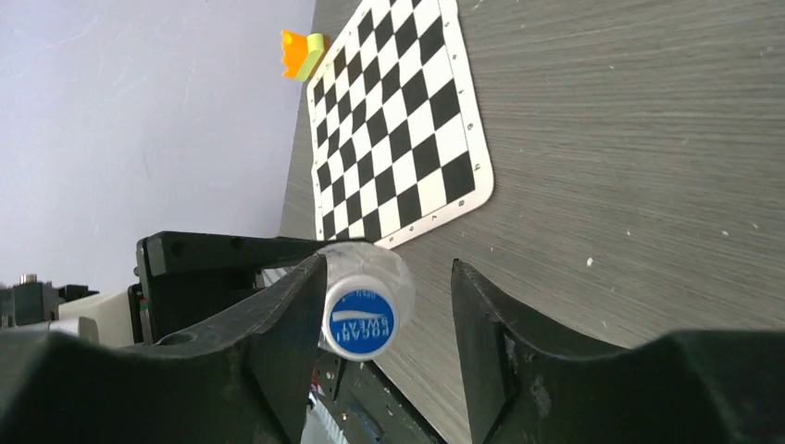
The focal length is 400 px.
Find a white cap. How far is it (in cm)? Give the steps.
Pixel: (361, 314)
Endpoints: (355, 360), (366, 275)
Apparent size = √((366 − 355)² + (360 − 275)²) = 86 px
Physical size ≈ 3.2 cm
Depth = focal length × physical size / apparent size = 400 × 3.2 / 86 = 14.9 cm
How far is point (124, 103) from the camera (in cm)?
63.7
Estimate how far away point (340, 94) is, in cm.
56.1
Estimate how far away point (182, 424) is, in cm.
5.5
